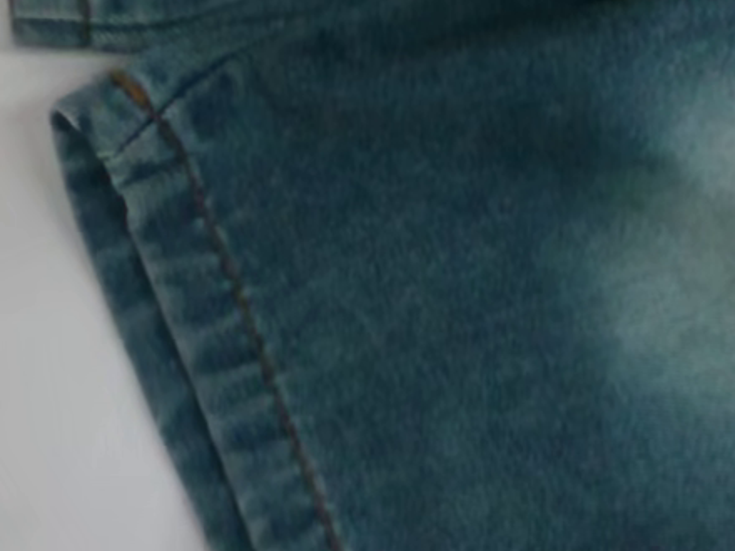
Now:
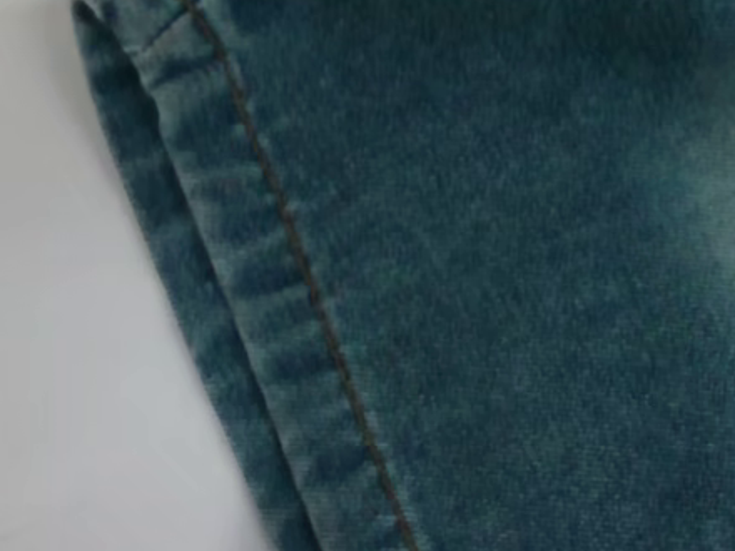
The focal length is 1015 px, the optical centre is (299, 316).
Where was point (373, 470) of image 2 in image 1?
[321, 529]
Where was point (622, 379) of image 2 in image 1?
[539, 445]
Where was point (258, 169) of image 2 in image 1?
[216, 258]
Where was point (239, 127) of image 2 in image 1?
[199, 221]
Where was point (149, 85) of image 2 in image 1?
[119, 186]
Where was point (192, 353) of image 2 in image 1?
[157, 421]
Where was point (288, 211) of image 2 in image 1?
[243, 295]
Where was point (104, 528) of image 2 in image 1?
out of view
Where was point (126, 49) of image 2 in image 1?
[99, 154]
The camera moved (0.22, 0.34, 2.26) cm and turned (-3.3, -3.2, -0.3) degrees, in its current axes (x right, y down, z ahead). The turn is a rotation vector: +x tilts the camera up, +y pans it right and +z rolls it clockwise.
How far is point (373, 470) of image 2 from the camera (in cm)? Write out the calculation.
Same point in image 1: (321, 529)
Lens distortion: small
Corrected for the turn = (321, 529) rotated by (3.3, 3.2, 0.3) degrees = (376, 469)
Disparity in x = 376 - 373 = 3 px, too small to triangulate
Depth ≈ 19.4 cm
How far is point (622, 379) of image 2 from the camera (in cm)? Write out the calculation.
Same point in image 1: (539, 445)
Lens distortion: small
Corrected for the turn = (539, 445) rotated by (3.3, 3.2, 0.3) degrees = (598, 389)
Disparity in x = 598 - 622 = -24 px
Pixels from centre = 598 - 299 = 299 px
Depth = (focal length · move right - pixels from centre · move ahead) / disparity = (1015 · 0.22 - 299 · 2.26) / (-24) = (223.3 - 675.74) / (-24) = -452.44 / (-24) = 18.9 cm
